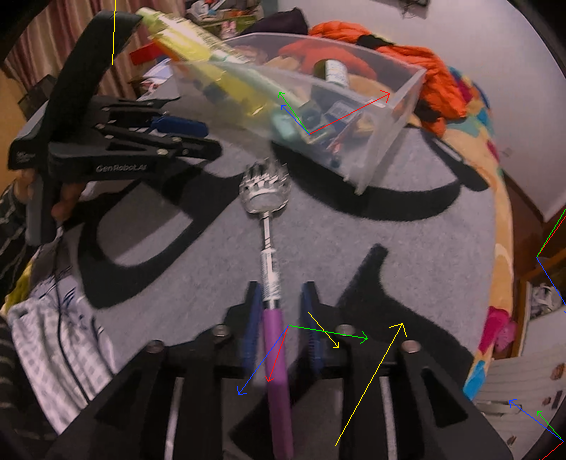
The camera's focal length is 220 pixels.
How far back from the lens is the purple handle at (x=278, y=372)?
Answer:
99 millimeters
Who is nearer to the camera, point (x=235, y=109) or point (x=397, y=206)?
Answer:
point (x=397, y=206)
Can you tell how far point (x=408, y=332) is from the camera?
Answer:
111 millimeters
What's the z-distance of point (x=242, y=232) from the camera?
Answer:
146 millimeters
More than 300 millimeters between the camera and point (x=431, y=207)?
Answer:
nope
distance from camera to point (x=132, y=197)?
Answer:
165 millimeters
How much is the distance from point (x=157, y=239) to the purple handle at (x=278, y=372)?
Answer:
121 millimeters
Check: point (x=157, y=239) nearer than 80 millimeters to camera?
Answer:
nope
